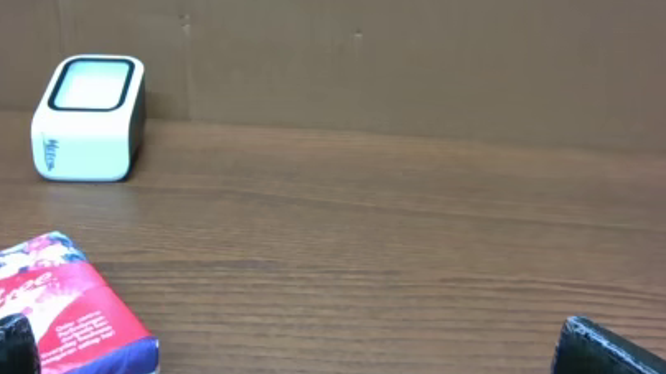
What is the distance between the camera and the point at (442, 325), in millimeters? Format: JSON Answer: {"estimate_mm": 369}
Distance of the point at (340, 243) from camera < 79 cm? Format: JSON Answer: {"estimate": true}
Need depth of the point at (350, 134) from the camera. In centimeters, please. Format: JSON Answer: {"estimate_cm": 63.5}
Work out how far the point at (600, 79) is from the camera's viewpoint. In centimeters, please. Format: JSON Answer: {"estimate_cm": 61.4}
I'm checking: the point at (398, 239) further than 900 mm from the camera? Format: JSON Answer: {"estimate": false}
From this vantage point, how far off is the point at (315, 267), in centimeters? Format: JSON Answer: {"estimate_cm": 41.2}
